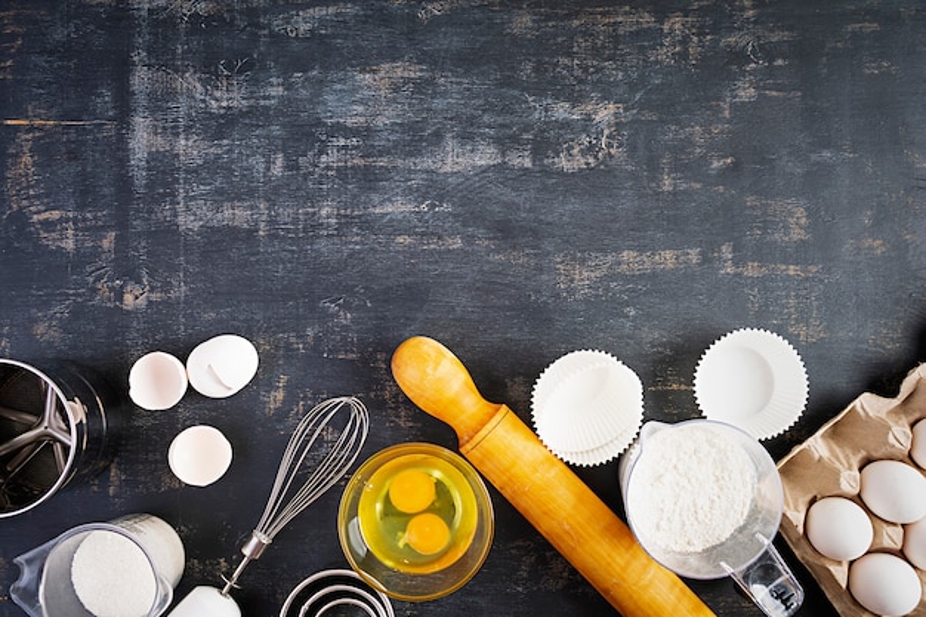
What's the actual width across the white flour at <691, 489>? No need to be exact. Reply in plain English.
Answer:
Close to 3 inches.
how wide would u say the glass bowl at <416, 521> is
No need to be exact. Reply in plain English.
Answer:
Looks like 4 inches.
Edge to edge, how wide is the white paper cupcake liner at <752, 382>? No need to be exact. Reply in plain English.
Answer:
Around 3 inches across.
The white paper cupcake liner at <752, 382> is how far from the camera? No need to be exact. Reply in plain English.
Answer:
Around 34 inches.
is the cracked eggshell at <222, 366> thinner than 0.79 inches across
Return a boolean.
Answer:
False
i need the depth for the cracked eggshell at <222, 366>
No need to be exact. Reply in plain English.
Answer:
34 inches.
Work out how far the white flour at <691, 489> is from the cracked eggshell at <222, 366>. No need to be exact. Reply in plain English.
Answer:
Straight line: 13 inches.
